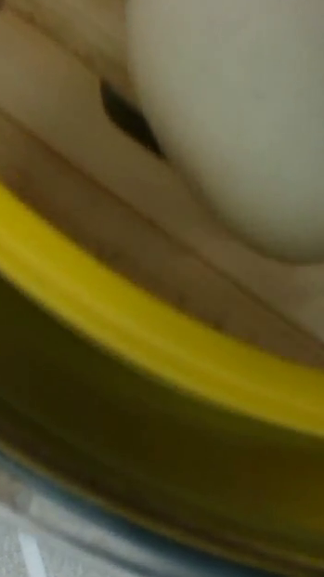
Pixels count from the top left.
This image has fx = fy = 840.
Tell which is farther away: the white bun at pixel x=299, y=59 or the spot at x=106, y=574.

The spot at x=106, y=574.

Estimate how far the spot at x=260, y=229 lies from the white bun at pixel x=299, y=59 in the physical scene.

0.8 inches.

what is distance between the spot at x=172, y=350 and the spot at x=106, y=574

3.8 inches.

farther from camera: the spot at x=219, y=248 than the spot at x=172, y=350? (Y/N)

Y.

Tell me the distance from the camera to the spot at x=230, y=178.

3.9 inches.

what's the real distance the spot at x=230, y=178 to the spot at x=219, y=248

1.5 inches.

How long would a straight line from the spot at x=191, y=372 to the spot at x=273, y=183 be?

1.1 inches.

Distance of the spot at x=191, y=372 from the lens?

3.3 inches.

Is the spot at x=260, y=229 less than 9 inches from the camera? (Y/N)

Y.

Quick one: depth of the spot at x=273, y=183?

3.9 inches.

